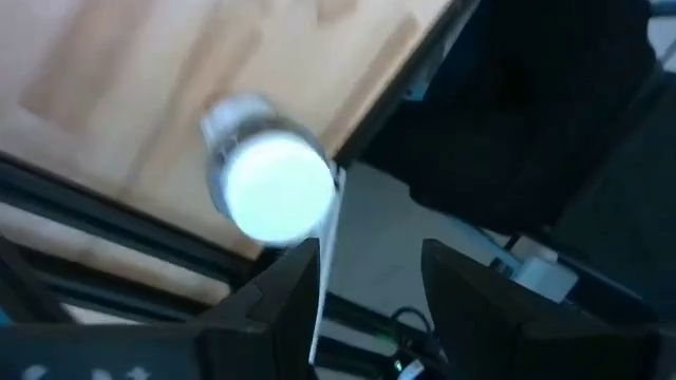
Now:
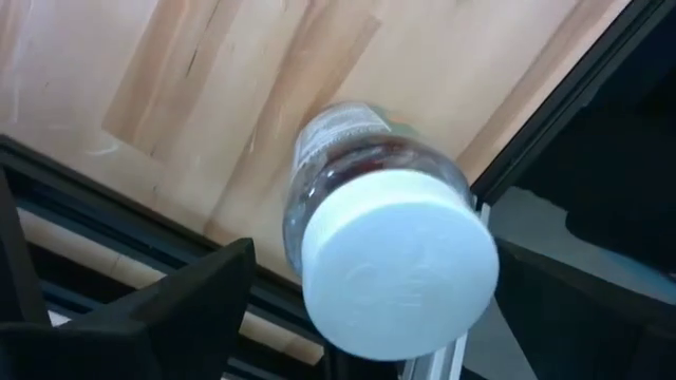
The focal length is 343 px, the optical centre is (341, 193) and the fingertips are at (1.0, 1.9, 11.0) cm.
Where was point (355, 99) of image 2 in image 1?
[247, 89]
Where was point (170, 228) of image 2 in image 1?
[86, 193]
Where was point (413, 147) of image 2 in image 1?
[288, 123]
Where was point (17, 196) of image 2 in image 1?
out of view
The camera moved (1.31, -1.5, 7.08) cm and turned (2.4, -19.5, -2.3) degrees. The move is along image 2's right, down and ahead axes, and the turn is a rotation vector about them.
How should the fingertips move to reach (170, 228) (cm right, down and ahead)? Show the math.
In image 1: (86, 193)
Lens distortion: small
Corrected for the turn = (86, 193) rotated by (-2.4, 19.5, 2.3) degrees = (235, 200)
Parallax in x = 235 − 170 = 65 px
Pixels from centre = 235 − 341 = -106 px
Depth = (focal length × move right − pixels from centre × move ahead) ÷ parallax = (343 × 1.31 − (-106) × 7.08) ÷ 65 = (449.33 − (-750.48)) ÷ 65 = 1199.81 ÷ 65 = 18.5 cm
Right of the camera = (x − centre x) × depth ÷ focal length = (170 − 341) × 18.5 ÷ 343 = -9.2 cm
Down from the camera = (y − centre y) × depth ÷ focal length = (228 − 193) × 18.5 ÷ 343 = 1.9 cm
From the fingertips = (right, down, depth) − fingertips = (-9.2, 1.9, 18.5) − (1.0, 1.9, 11.0) = (-10.2, 0.0, 7.5) cm
If I closed now, would that point be between the fingertips? no
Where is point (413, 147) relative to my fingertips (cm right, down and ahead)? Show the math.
In image 1: (288, 123)
Lens distortion: small
Corrected for the turn = (288, 123) rotated by (-2.4, 19.5, 2.3) degrees = (408, 138)
Parallax in y = 138 − 147 = -9 px, too small to triangulate
Estimated depth ≈ 9.8 cm
Right of the camera = (x − centre x) × depth ÷ focal length = (413 − 341) × 9.8 ÷ 343 = 2.1 cm
Down from the camera = (y − centre y) × depth ÷ focal length = (147 − 193) × 9.8 ÷ 343 = -1.3 cm
From the fingertips = (right, down, depth) − fingertips = (2.1, -1.3, 9.8) − (1.0, 1.9, 11.0) = (1.1, -3.2, -1.2) cm
If I closed now, would that point be between the fingertips? no
